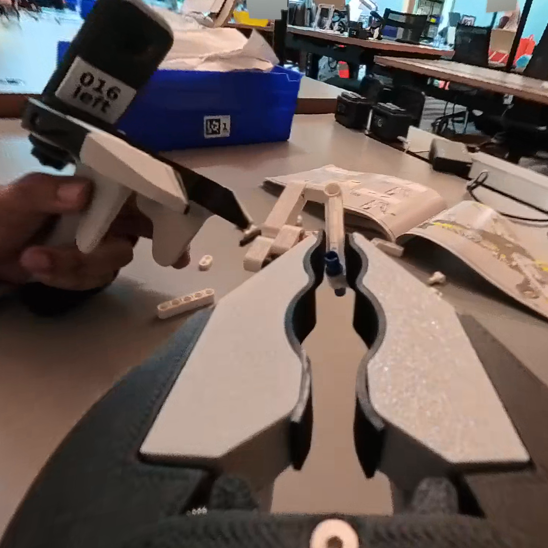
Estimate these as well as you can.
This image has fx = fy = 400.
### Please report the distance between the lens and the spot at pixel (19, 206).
9.4 inches

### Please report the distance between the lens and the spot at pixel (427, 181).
21.7 inches

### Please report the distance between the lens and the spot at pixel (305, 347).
10.2 inches

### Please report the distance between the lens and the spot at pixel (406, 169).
23.2 inches

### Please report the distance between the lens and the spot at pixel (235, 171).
20.6 inches

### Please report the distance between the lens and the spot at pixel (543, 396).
2.6 inches

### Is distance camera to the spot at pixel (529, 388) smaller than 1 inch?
no

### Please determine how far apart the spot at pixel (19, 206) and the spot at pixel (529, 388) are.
10.1 inches

